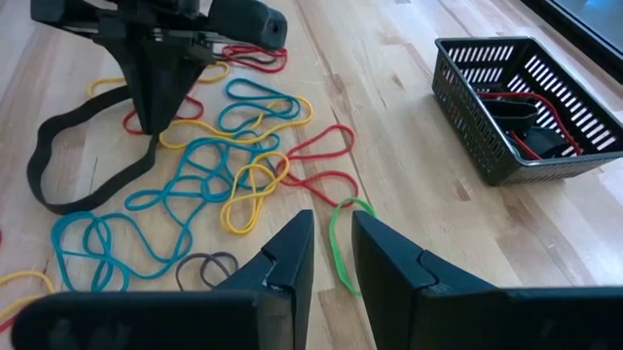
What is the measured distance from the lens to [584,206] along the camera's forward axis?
0.268 metres

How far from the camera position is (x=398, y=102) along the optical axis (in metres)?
0.327

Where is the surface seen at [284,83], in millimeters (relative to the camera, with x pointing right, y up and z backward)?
(-26, 94, -331)

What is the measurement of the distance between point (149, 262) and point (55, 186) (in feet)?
0.339

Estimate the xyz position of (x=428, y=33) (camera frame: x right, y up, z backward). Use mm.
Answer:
(155, 181, -410)

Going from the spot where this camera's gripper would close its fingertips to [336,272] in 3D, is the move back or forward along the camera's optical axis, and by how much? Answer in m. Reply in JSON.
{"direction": "forward", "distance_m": 0.111}

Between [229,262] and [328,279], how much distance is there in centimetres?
6.9

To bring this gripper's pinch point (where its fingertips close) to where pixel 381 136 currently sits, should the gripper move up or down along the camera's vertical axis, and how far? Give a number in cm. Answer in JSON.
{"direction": "up", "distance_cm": 5.3}

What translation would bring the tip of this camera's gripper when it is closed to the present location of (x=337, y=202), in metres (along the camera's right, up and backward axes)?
(0.012, -0.005, -0.143)

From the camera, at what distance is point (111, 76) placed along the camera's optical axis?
1.042 ft

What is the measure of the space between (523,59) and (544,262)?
0.209 m

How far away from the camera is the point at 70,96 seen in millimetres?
297

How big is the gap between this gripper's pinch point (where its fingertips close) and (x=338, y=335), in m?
0.120

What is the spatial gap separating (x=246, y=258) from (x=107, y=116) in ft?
0.622

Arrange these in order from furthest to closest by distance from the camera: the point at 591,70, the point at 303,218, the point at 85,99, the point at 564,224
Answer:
the point at 591,70, the point at 85,99, the point at 564,224, the point at 303,218

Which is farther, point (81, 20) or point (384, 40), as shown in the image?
point (384, 40)

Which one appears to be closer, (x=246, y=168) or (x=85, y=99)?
(x=246, y=168)

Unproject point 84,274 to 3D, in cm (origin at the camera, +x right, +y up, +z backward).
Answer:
(-14.7, -6.6, -20.5)

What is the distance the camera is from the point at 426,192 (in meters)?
0.264

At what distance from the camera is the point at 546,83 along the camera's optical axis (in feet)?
1.001

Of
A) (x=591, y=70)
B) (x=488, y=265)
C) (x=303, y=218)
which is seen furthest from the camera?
(x=591, y=70)

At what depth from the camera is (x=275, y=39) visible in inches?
9.44

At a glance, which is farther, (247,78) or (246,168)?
(247,78)

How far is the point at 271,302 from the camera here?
3.4 centimetres

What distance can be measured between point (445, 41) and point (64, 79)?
37.2 cm

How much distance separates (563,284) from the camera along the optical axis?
0.744ft

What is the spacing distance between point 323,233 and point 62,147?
228 millimetres
